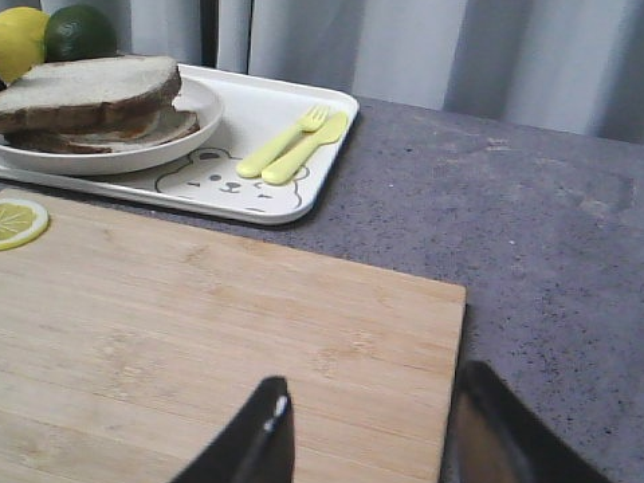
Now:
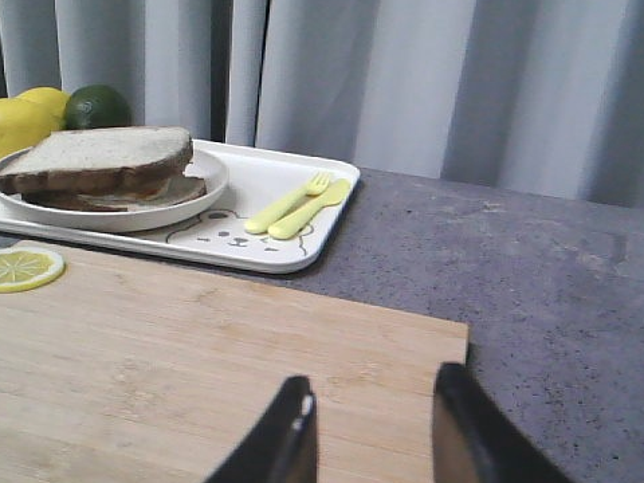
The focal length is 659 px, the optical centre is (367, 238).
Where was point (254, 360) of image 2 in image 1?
[245, 329]
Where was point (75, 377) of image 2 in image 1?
[62, 350]
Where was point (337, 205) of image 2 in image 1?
[334, 144]
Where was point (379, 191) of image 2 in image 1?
[378, 125]
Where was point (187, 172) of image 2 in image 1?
[177, 105]
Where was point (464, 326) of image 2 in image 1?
[462, 289]
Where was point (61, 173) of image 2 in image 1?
[39, 111]
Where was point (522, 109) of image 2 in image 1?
[533, 36]
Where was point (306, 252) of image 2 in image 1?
[301, 200]
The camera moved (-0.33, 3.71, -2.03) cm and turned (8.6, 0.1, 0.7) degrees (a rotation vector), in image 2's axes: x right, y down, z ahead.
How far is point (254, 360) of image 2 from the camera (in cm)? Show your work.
Same point in image 1: (245, 329)
Lens distortion: small
With the camera's turn undone = (245, 329) rotated by (-8.6, -0.1, -0.7) degrees = (242, 434)
Parallax in y = 434 - 360 = 74 px
Pixels from centre = 434 - 238 = 196 px
Depth = (focal length * move down - pixels from centre * move ahead) / parallax = (659 * 3.71 - 196 * (-2.03)) / 74 = (2444.89 - (-397.88)) / 74 = 2842.77 / 74 = 38.4 cm
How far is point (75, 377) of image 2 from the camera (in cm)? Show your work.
Same point in image 1: (62, 350)
Lens distortion: small
With the camera's turn undone = (62, 350) rotated by (-8.6, -0.1, -0.7) degrees = (51, 459)
Parallax in y = 459 - 377 = 82 px
Pixels from centre = 459 - 238 = 221 px
Depth = (focal length * move down - pixels from centre * move ahead) / parallax = (659 * 3.71 - 221 * (-2.03)) / 82 = (2444.89 - (-448.63)) / 82 = 2893.52 / 82 = 35.3 cm
